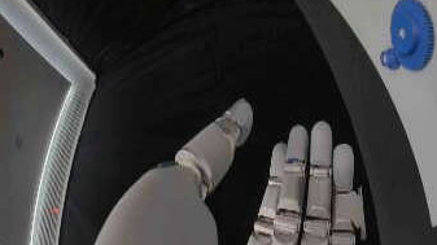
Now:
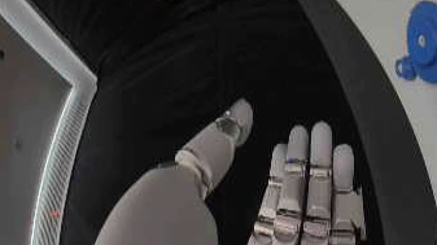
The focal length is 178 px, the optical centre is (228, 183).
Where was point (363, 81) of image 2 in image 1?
[355, 75]
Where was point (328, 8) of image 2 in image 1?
[322, 6]
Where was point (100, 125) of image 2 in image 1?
[99, 123]
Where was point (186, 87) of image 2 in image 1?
[184, 84]
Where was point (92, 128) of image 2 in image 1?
[91, 127]
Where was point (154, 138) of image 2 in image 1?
[154, 134]
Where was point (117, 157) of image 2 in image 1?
[116, 154]
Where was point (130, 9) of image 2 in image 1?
[129, 8]
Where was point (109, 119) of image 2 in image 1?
[108, 117]
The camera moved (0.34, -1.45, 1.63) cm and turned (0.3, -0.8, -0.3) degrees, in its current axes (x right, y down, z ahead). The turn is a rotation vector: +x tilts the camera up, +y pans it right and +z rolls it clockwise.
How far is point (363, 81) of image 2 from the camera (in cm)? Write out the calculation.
In image 1: (355, 75)
Lens distortion: too large to triangulate
Estimated depth ≈ 23.6 cm
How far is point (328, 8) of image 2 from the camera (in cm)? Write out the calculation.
In image 1: (322, 6)
Lens distortion: too large to triangulate
Estimated depth ≈ 28.1 cm
